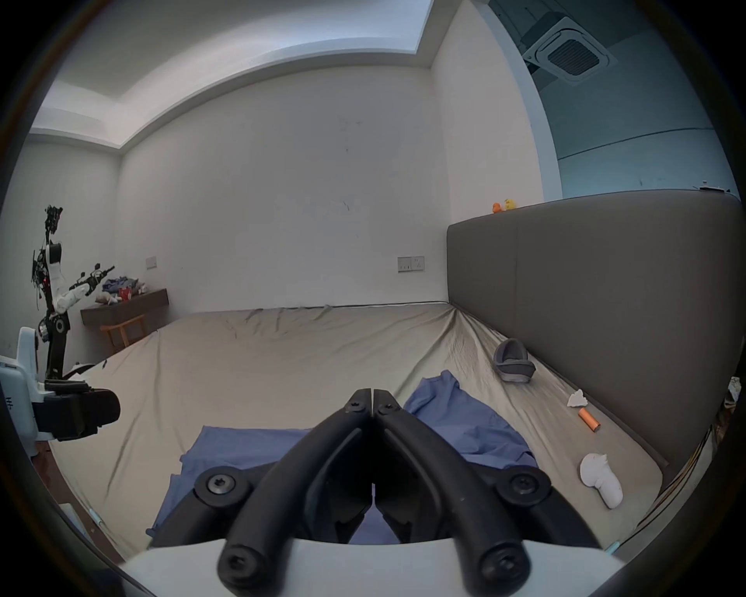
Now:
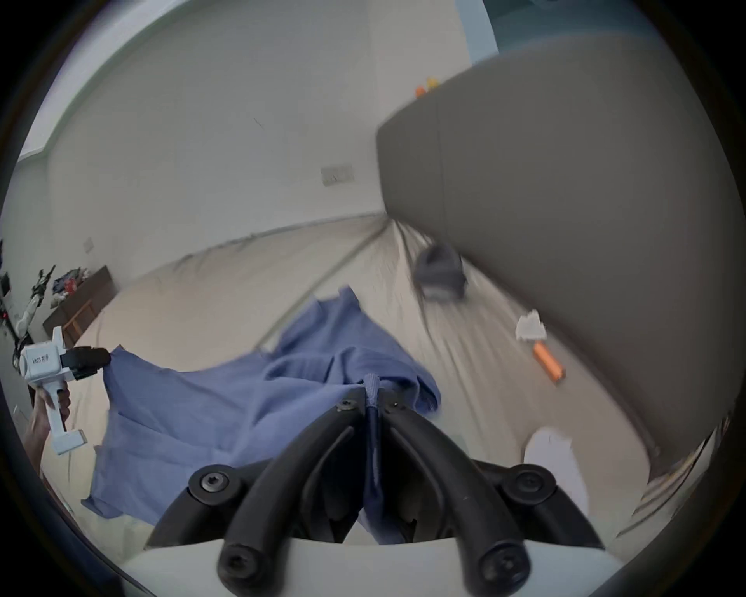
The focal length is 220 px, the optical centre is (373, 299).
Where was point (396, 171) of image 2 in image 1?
[467, 270]
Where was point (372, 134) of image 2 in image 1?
[442, 233]
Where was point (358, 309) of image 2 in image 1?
[459, 389]
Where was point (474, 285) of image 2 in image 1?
[537, 372]
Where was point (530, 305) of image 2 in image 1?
[577, 386]
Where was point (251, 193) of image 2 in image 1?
[331, 268]
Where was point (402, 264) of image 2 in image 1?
[481, 355]
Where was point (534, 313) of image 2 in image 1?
[579, 391]
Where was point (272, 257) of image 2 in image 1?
[360, 334]
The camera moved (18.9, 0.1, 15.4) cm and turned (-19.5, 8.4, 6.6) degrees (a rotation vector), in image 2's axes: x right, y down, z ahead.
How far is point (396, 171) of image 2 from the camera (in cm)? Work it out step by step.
In image 1: (467, 270)
Lens distortion: too large to triangulate
Estimated depth ≈ 86.0 cm
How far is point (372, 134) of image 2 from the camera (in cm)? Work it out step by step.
In image 1: (442, 233)
Lens distortion: too large to triangulate
Estimated depth ≈ 101.5 cm
